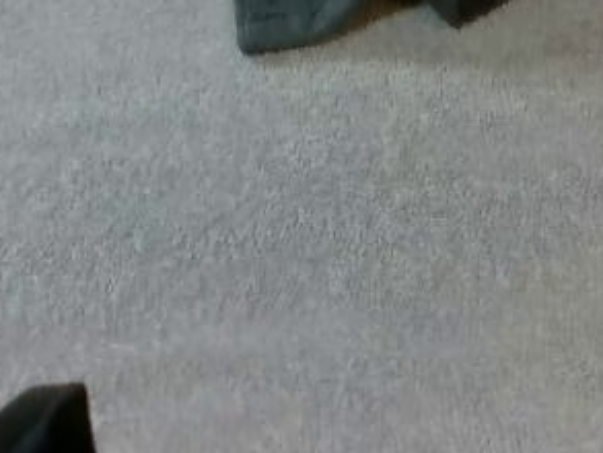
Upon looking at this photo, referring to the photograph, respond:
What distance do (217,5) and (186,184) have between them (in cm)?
8.9

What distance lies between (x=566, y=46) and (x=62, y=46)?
19.9 cm

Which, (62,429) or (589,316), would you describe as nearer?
(62,429)

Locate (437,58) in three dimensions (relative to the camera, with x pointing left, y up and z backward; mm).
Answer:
(-51, 63, -469)

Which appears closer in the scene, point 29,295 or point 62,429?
point 62,429

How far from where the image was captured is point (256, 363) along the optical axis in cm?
40.2

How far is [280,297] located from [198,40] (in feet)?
0.421

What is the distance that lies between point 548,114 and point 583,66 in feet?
0.086

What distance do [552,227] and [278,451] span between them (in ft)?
0.381

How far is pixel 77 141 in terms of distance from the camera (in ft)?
1.563

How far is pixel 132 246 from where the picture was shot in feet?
1.466

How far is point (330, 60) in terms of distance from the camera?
0.478 metres

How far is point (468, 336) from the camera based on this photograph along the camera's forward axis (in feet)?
1.281

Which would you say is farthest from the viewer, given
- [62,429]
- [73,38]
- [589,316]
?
[73,38]

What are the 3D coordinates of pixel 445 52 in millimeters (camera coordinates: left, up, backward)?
(-54, 66, -470)

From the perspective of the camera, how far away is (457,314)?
397mm

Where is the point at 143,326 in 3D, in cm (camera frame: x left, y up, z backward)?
(5.3, -3.3, -42.4)

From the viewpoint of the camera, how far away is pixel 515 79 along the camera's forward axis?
456mm

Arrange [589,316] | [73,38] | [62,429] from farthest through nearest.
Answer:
[73,38]
[589,316]
[62,429]

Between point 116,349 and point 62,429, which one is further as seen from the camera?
point 116,349

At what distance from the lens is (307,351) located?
40.2cm

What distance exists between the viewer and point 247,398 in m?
0.395

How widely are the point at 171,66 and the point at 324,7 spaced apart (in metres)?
0.064
